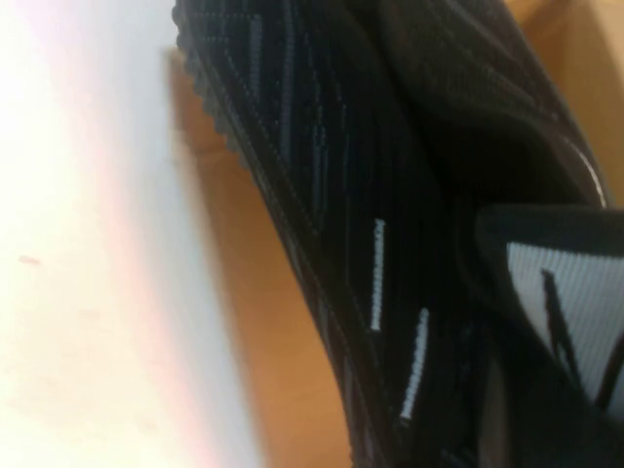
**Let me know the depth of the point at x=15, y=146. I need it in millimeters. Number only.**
362

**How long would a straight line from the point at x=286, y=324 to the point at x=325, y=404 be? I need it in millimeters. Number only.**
54

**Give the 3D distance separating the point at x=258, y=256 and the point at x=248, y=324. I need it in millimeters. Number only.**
43

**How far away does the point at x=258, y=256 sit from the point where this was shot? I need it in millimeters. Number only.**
374

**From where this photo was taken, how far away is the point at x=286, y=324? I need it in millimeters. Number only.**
366

